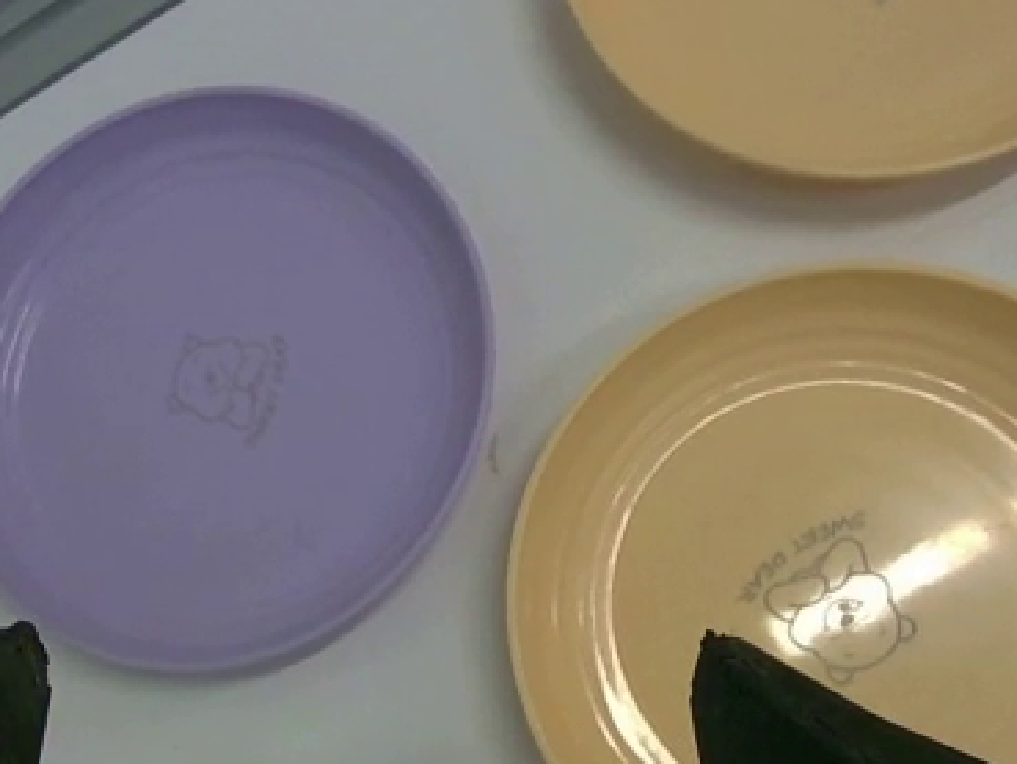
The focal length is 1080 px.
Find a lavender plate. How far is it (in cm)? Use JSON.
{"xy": [213, 359], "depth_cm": 37.7}
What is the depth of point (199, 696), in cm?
36.3
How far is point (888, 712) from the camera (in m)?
0.316
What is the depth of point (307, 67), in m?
0.393
